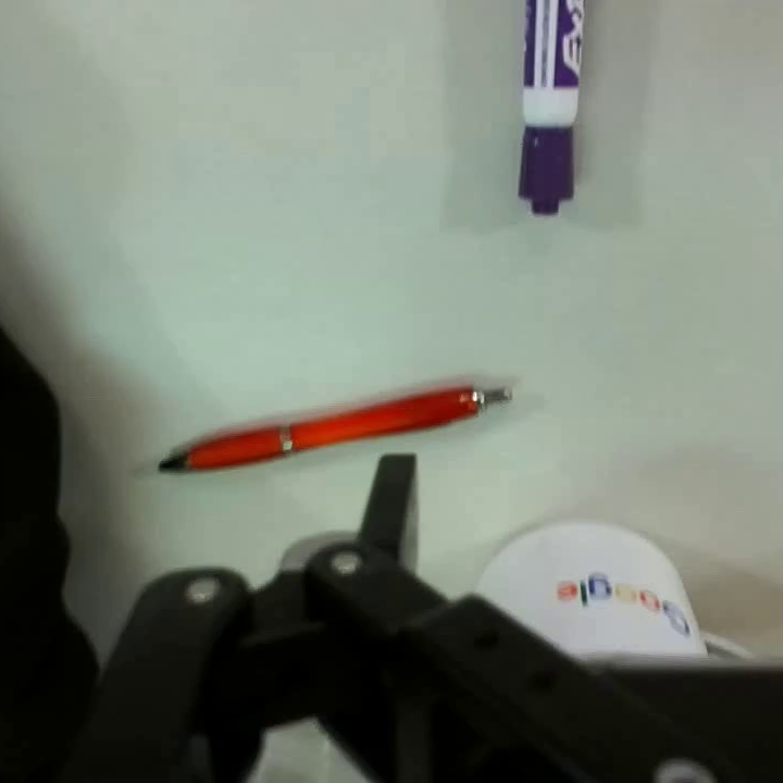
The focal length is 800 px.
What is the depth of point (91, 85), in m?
0.257
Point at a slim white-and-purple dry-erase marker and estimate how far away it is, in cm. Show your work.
Pixel: (554, 34)
Endpoints: (523, 105), (576, 108)
Size in the image = √((576 − 523)² + (108 − 105)²) = 53 px
Actual size ≈ 1.6 cm
Distance = focal length × actual size / size in the image = 800 × 1.6 / 53 = 24.2 cm
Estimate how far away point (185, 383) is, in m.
0.299
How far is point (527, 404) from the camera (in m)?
0.299
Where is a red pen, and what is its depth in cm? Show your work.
Pixel: (433, 409)
Endpoints: (159, 463), (510, 393)
Size in the image = √((510 − 159)² + (463 − 393)²) = 358 px
Actual size ≈ 13.6 cm
Distance = focal length × actual size / size in the image = 800 × 13.6 / 358 = 30.4 cm
